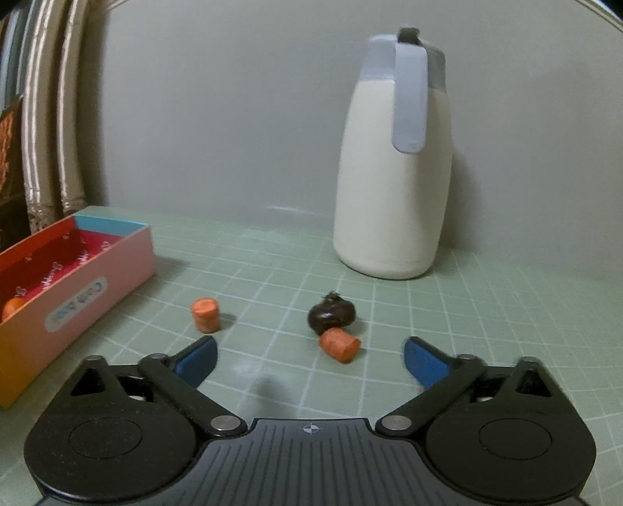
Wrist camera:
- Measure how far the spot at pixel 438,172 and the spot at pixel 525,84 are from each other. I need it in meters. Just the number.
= 0.267
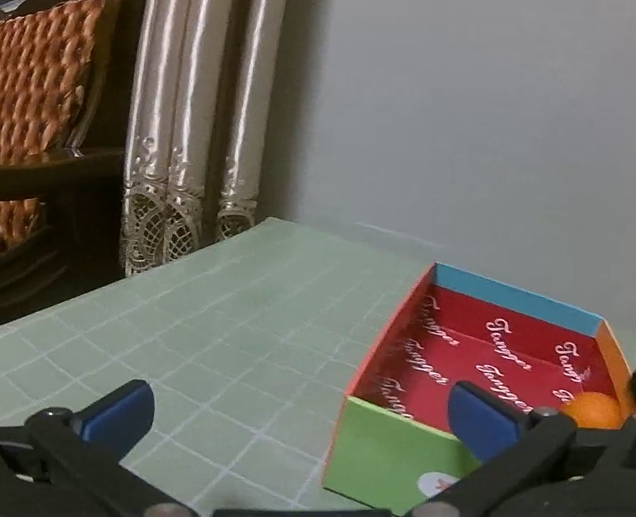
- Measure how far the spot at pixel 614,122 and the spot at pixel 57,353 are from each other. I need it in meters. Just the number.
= 0.646
